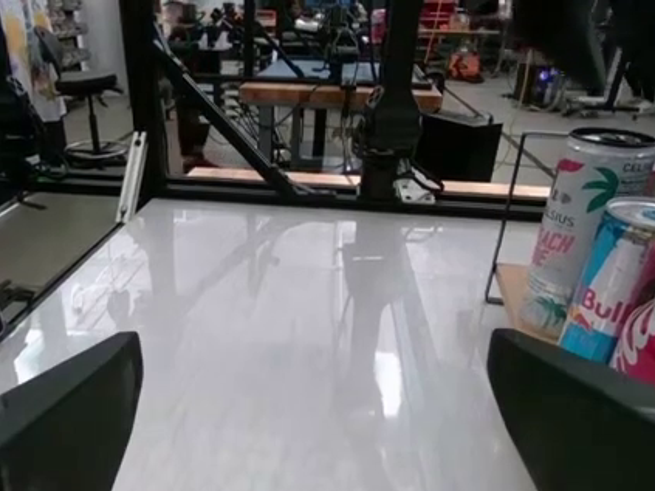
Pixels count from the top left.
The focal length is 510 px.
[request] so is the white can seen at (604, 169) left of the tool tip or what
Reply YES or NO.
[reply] NO
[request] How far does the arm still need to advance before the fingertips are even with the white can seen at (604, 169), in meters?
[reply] 0.260
